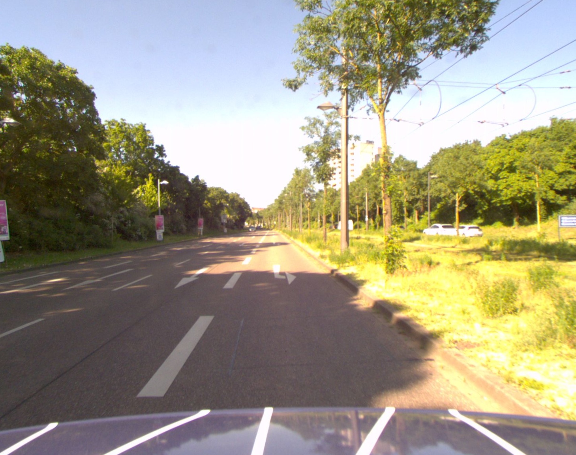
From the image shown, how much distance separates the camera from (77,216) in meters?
28.9

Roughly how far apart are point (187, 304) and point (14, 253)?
52.6 ft

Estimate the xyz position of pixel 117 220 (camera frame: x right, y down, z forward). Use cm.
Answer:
(-1627, -68, 3303)

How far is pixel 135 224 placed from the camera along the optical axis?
3432cm

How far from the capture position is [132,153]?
47572 mm

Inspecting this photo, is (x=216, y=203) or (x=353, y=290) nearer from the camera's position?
(x=353, y=290)

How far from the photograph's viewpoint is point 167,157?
4878 cm

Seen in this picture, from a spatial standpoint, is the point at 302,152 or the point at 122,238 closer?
the point at 302,152

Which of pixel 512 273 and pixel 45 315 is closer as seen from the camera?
pixel 45 315

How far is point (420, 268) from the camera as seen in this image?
433 inches

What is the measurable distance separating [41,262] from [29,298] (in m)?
9.05

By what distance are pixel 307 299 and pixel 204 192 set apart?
48276 millimetres

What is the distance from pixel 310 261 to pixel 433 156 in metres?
44.5

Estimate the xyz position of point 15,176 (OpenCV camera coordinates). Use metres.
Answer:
(-15.41, -2.86, 19.44)

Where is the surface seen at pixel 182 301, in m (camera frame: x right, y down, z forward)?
(-2.46, 1.72, 8.17)

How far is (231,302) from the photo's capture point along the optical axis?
812 cm

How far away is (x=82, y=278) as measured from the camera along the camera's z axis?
41.4 ft

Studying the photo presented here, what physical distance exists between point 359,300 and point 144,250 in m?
23.5

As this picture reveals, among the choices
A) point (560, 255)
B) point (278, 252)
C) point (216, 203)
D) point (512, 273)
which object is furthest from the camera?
point (216, 203)

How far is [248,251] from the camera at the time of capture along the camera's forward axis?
23083 millimetres

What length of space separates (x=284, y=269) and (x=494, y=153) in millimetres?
38339

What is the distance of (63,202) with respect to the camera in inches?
1029

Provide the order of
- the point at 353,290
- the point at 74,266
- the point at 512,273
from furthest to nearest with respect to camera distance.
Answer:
the point at 74,266
the point at 512,273
the point at 353,290
